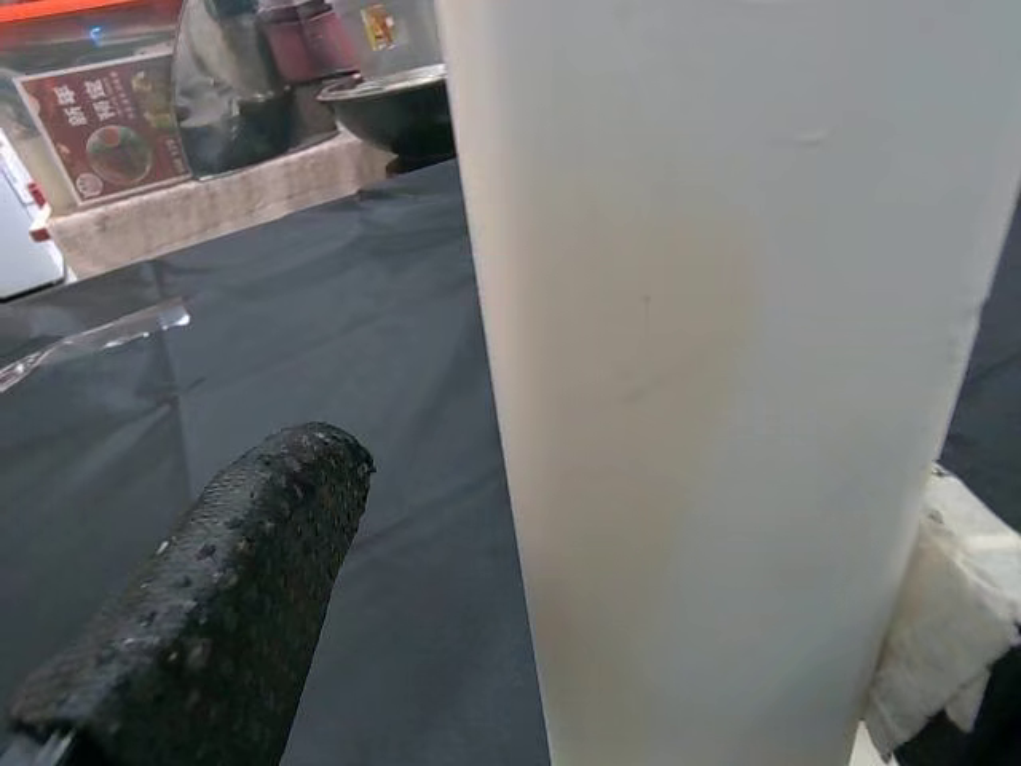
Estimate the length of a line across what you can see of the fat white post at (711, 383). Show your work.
True size ≈ 4.5 cm
Opposite edges: (493, 383), (961, 383)
Size in pixels = 961 - 493 = 468 px
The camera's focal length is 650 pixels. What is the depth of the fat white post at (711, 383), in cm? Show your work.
Depth = focal length * true size / size in pixels = 650 * 4.5 / 468 = 6.2 cm
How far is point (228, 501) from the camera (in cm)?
7.1
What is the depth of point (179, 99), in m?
1.033
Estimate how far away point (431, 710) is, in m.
0.177
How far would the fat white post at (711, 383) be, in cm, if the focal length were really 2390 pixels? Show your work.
Depth = focal length * true size / size in pixels = 2390 * 4.5 / 468 = 23.0 cm
